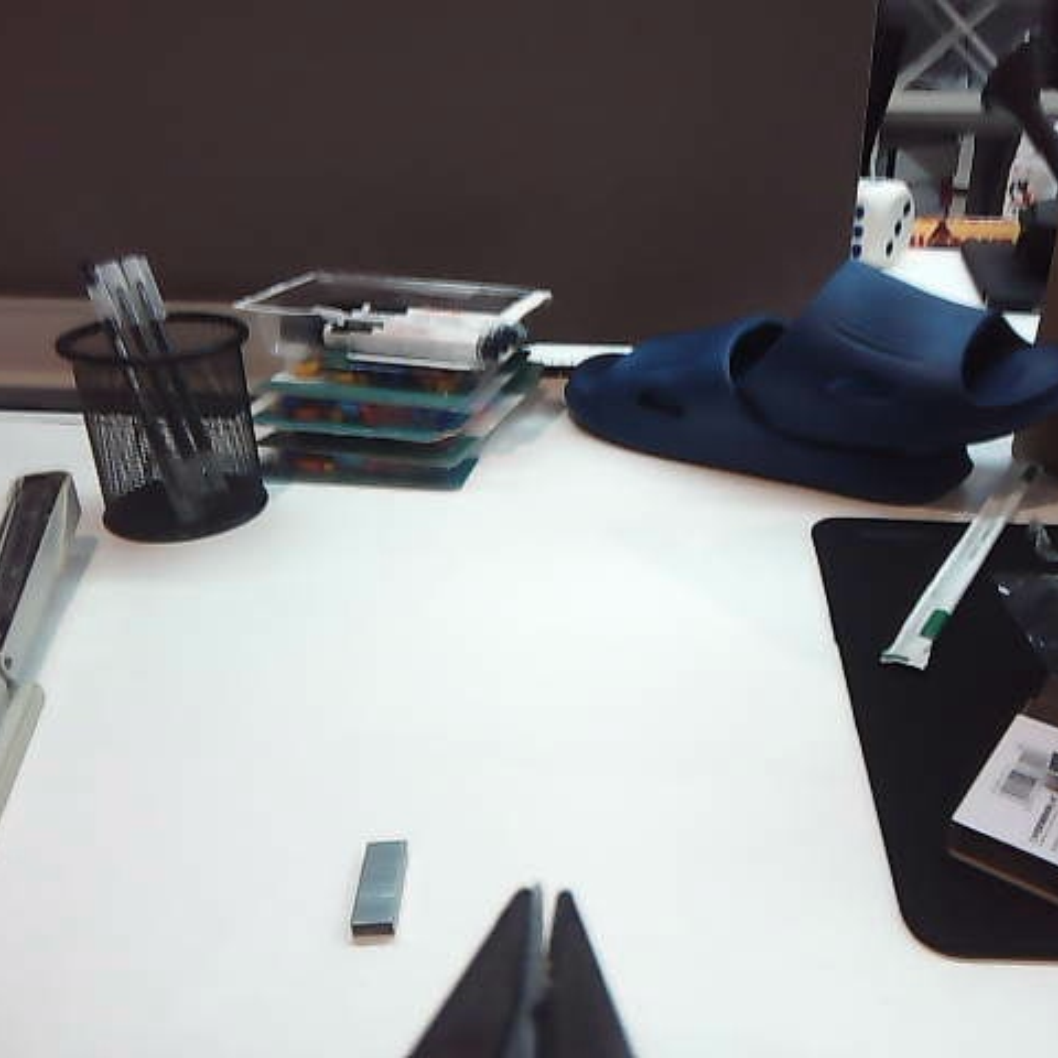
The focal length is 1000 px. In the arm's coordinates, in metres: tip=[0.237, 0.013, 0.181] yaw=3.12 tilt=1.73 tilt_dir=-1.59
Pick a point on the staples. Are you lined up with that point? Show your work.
Staples: at (378, 887)
Where the gripper would land if lowered vertically: below the image
Error right in the image ≈ -0.074 m
Error up in the image ≈ 0.168 m
Image right, in the arm's axes = (cos(yaw), sin(yaw)) = (cos(3.12), sin(3.12)) = (-1.000, 0.022)
Image up, in the arm's axes = (-sin(yaw), cos(yaw)) = (-0.022, -1.000)
Move = error right * image right + error up * image up = -0.074 * (-1.000, 0.022) + 0.168 * (-0.022, -1.000) = (0.070, -0.170) m
New position = tip + move = (0.237, 0.013) + (0.070, -0.170) = (0.307, -0.157) m
Length of the move = sqrt(0.070^2 + (-0.170)^2) = 0.184 m
Lined up (within 0.02 m)? 0.184 >= 0.02, so no
